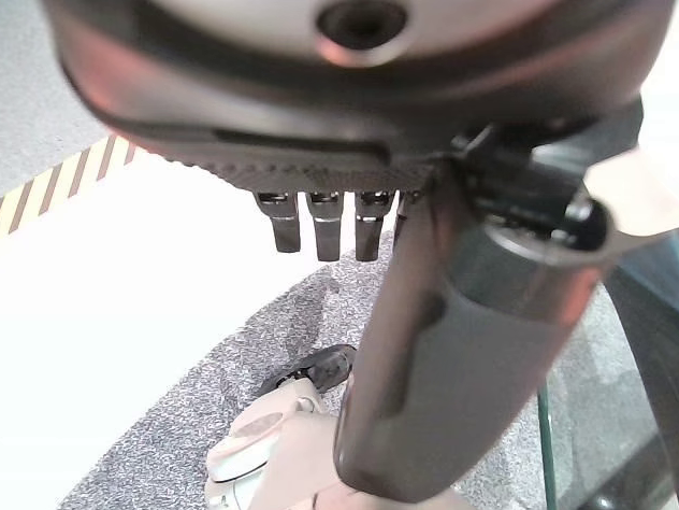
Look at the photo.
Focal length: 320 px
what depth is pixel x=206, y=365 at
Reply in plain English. Along the camera's viewing axis, pixel x=206, y=365 is 59.8 cm out.
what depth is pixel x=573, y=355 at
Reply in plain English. Pixel x=573, y=355 is at a depth of 65.6 cm.
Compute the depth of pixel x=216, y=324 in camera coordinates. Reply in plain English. Pixel x=216, y=324 lies at roughly 61.7 cm from the camera.
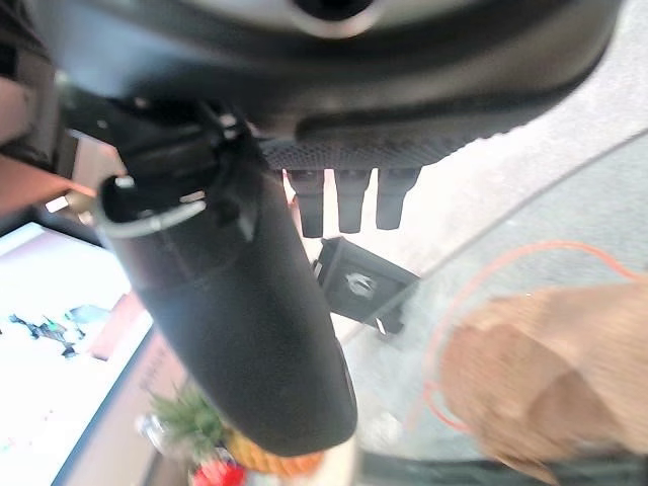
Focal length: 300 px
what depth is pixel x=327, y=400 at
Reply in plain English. Along the camera's viewing axis, pixel x=327, y=400 is 9.4 cm out.
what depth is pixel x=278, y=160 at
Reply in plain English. Pixel x=278, y=160 is at a depth of 7.3 cm.
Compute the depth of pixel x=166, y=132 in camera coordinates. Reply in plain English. Pixel x=166, y=132 lies at roughly 5.7 cm from the camera.
